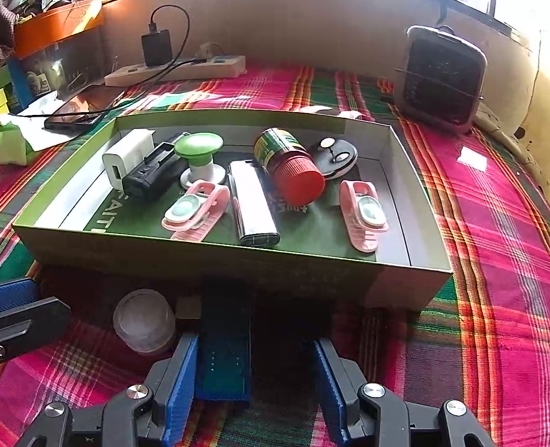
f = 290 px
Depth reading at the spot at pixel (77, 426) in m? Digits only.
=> 0.047
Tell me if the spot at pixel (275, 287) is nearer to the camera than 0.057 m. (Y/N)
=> N
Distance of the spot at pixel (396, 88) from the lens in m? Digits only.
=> 0.333
